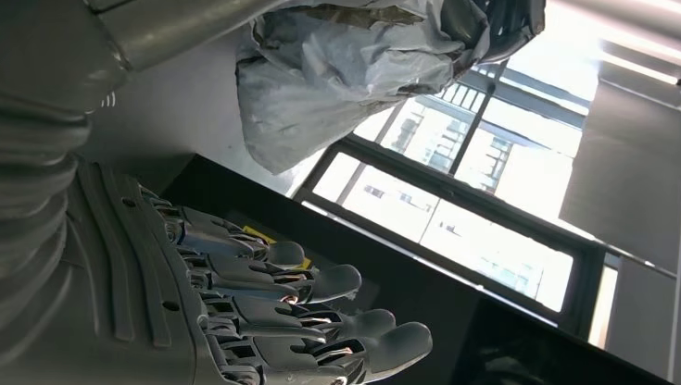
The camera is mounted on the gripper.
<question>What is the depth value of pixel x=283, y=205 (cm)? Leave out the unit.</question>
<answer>50.2</answer>
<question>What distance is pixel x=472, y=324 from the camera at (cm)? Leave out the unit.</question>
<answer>43.7</answer>
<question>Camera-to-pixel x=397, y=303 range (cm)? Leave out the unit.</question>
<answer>44.5</answer>
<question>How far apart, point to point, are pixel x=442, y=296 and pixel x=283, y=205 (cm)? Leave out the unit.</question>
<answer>21.9</answer>
